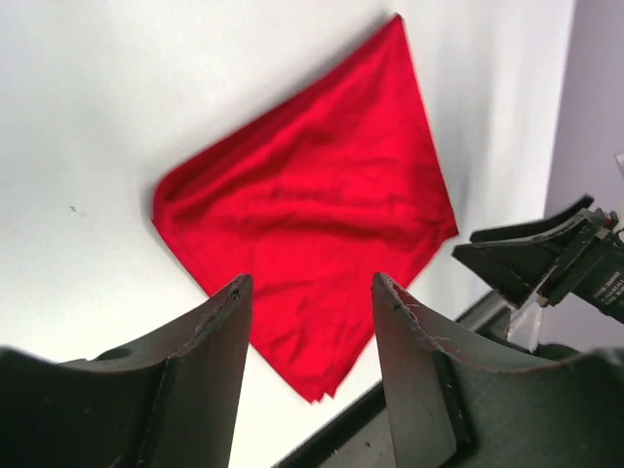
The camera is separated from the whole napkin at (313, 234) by 28.9 centimetres.
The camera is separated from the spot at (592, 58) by 61.0 centimetres.
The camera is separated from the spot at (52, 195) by 17.4 centimetres.
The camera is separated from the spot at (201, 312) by 10.4 centimetres.
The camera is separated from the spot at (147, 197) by 20.3 centimetres.
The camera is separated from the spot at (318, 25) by 25.4 centimetres.
